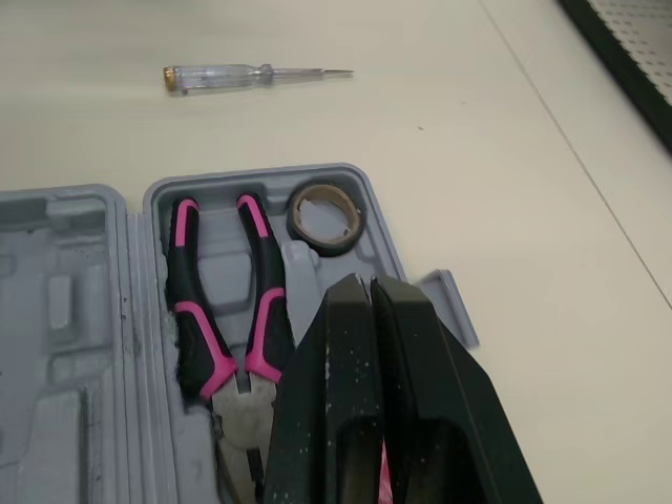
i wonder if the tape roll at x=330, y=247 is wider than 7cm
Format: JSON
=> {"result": false}
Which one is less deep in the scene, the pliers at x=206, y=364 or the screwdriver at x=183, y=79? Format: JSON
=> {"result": "pliers"}
